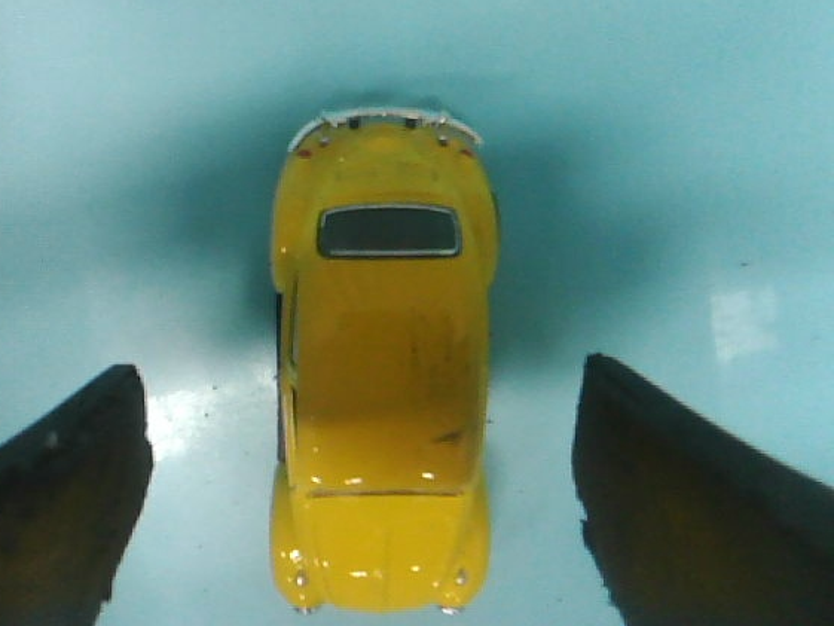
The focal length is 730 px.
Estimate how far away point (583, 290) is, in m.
0.16
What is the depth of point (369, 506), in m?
0.13
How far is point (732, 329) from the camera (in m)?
0.17
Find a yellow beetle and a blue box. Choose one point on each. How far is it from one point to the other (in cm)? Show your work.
Yellow beetle: at (381, 376), depth ≈ 12.2 cm
Blue box: at (106, 94), depth ≈ 15.4 cm
Difference in the image plane ≈ 7.8 cm
Depth difference = 15.4 − 12.2 = 3.2 cm
Distance = √(difference in the image plane² + depth difference²) = √(7.8² + 3.2²) = 8.4 cm
